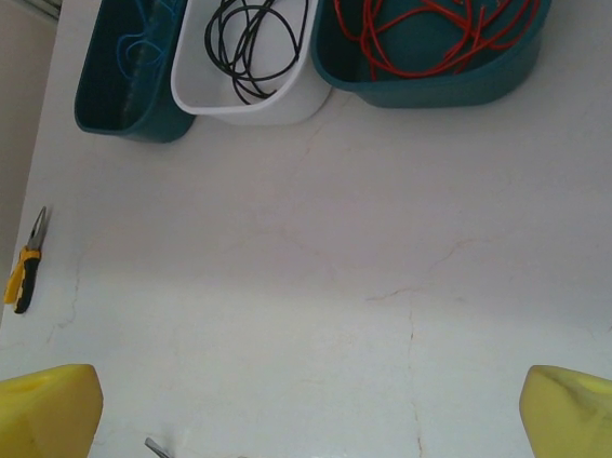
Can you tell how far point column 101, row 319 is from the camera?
roughly 52.1 cm
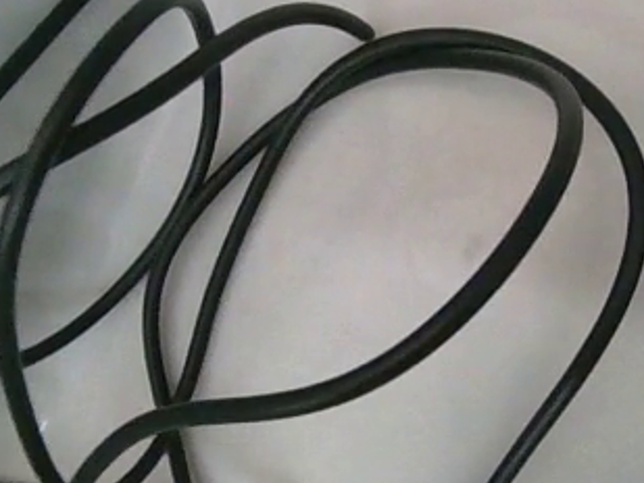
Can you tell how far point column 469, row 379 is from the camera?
roughly 13.3 cm
